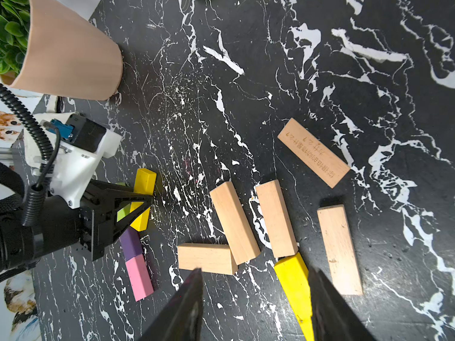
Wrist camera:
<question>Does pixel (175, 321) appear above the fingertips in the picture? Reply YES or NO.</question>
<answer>NO.</answer>
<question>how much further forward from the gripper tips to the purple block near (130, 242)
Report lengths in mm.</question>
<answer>About 176 mm, forward only.</answer>
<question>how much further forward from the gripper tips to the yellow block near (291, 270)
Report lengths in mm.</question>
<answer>About 79 mm, forward only.</answer>
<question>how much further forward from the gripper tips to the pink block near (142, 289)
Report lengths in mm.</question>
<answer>About 136 mm, forward only.</answer>
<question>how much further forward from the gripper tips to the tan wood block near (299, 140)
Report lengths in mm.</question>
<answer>About 133 mm, forward only.</answer>
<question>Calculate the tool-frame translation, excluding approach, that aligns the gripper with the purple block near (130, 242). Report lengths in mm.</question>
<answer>To line the gripper up with the purple block near (130, 242) in its own frame, it should move 209 mm to the left and 167 mm down.</answer>
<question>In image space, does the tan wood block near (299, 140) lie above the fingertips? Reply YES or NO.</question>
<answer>YES.</answer>
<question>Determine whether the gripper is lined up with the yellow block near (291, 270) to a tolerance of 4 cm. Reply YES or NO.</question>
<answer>NO</answer>
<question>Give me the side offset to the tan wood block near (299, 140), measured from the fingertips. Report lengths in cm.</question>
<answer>That's 4.1 cm to the right.</answer>
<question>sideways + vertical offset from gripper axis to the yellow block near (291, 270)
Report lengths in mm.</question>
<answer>It's 33 mm to the right and 98 mm down in the gripper's frame.</answer>
